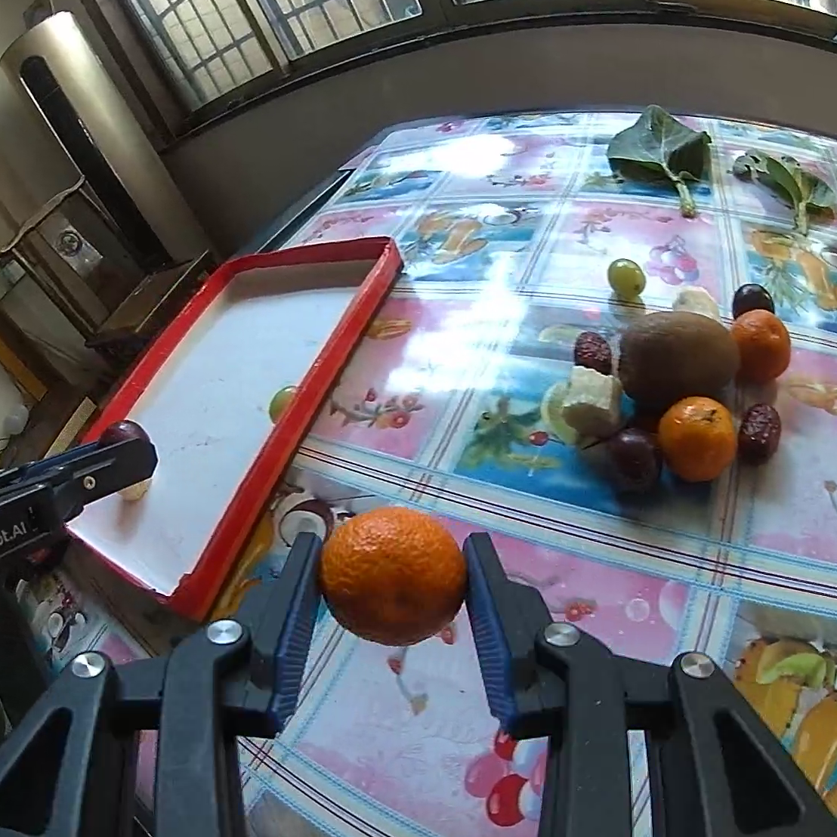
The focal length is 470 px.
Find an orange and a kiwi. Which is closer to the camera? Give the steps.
Orange: at (393, 576), depth ≈ 10.0 cm
Kiwi: at (679, 360), depth ≈ 17.2 cm
Compare the depths: 10.0 < 17.2
Answer: orange
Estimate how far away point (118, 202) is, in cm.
144.4
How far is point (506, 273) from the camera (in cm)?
30.3
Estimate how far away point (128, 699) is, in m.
0.062
